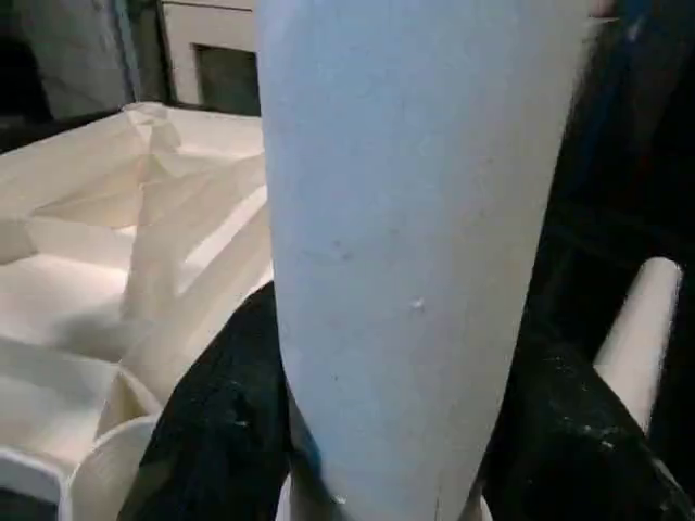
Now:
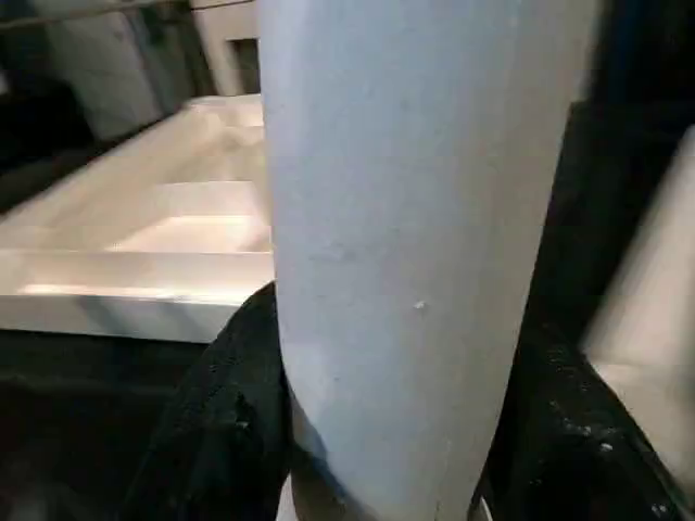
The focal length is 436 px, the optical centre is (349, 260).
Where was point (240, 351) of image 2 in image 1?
on the gripper
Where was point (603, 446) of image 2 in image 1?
on the gripper
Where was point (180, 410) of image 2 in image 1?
on the gripper
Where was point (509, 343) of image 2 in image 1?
on the gripper
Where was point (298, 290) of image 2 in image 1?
moved
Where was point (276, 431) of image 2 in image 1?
on the gripper
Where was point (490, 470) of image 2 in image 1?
on the gripper
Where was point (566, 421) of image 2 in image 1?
on the gripper
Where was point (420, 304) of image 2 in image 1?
moved
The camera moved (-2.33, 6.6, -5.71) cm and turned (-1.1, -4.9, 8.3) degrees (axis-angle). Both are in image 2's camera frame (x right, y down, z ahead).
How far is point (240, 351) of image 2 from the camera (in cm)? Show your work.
In image 1: it moves with the camera, so can't triangulate
Depth by eye ~ 7.4 cm
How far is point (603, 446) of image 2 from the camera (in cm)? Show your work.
In image 1: it moves with the camera, so can't triangulate
Depth by eye ~ 5.9 cm
